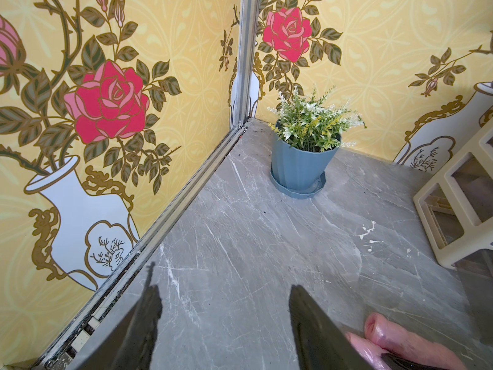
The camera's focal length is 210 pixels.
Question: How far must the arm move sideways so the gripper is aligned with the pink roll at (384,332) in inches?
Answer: 9in right

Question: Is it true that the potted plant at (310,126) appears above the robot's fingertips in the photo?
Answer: yes

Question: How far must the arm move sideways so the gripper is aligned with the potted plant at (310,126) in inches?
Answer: 6in right

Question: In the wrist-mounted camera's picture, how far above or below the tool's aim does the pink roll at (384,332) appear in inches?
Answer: 9in down

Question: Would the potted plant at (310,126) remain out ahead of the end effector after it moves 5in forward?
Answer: yes

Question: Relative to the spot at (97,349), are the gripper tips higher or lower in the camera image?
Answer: higher

